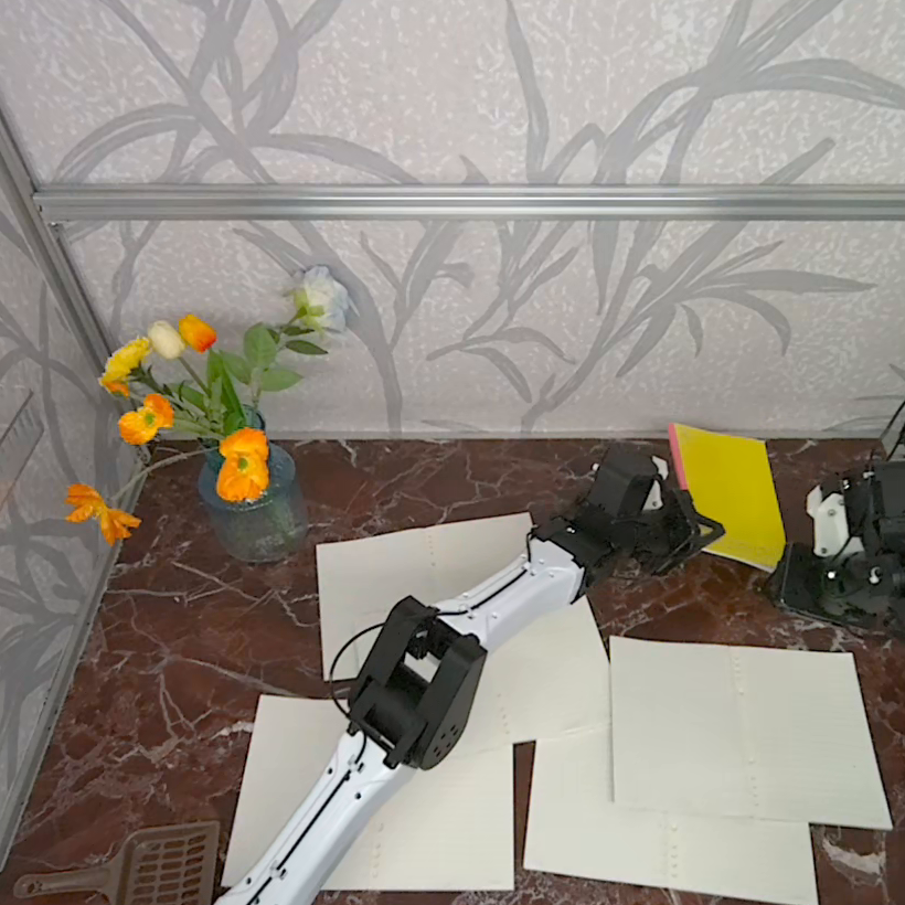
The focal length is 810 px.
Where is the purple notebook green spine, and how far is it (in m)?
(755, 732), 0.929 m
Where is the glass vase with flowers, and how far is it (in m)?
(189, 389), 0.959 m
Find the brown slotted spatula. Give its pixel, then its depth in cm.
(198, 845), 84.7 cm
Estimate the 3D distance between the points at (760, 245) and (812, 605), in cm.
50.8
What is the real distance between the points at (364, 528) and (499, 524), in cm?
18.8
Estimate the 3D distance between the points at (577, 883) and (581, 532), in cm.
35.9
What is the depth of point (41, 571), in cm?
101.6
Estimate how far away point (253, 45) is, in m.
0.85
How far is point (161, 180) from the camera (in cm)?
95.8
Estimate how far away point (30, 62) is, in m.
0.86
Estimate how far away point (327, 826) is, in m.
0.68
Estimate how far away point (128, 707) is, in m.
0.96
